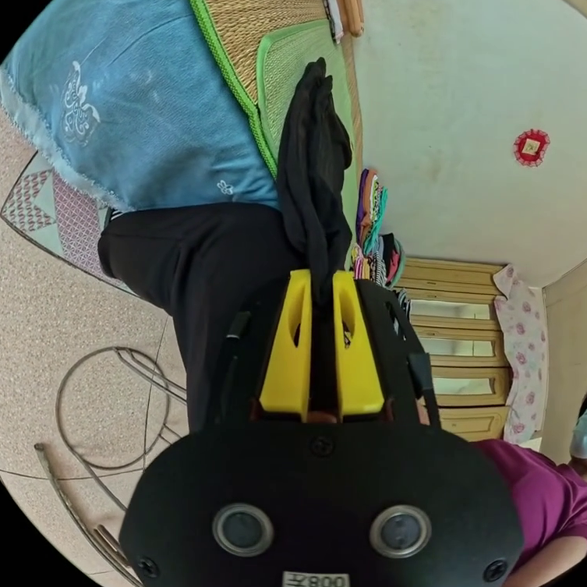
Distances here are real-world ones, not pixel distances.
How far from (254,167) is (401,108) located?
178.6 cm

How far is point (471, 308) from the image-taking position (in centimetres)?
261.1

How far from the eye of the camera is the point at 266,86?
0.794 feet

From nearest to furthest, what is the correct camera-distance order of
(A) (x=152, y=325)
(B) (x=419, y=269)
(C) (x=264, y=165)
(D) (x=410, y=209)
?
(C) (x=264, y=165) → (A) (x=152, y=325) → (D) (x=410, y=209) → (B) (x=419, y=269)

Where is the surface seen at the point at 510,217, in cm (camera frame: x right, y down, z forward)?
(262.0, -90.4, 171.4)

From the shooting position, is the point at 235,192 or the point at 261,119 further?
the point at 235,192

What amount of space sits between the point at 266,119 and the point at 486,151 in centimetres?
222.6

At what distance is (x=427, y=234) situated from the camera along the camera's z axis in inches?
100.63

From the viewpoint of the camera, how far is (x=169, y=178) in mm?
355

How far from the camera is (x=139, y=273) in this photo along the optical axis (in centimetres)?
41.0

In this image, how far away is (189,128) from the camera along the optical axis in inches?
9.18

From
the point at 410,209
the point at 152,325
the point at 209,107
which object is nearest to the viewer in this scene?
the point at 209,107

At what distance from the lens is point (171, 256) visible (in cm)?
35.4

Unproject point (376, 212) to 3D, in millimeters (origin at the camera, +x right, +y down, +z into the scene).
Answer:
(718, -710, 1741)

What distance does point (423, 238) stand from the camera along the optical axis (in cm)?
267.5

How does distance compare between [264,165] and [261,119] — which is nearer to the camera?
[261,119]

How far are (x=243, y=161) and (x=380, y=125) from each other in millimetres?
1842

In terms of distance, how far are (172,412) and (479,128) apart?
316.8 centimetres

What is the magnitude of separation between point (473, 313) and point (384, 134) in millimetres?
2805

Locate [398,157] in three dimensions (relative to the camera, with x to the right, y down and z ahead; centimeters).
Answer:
(96.9, -129.1, 167.4)

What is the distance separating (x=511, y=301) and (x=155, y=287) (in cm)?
407.9

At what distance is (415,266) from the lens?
305.6 centimetres

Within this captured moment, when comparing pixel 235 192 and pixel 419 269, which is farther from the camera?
pixel 419 269
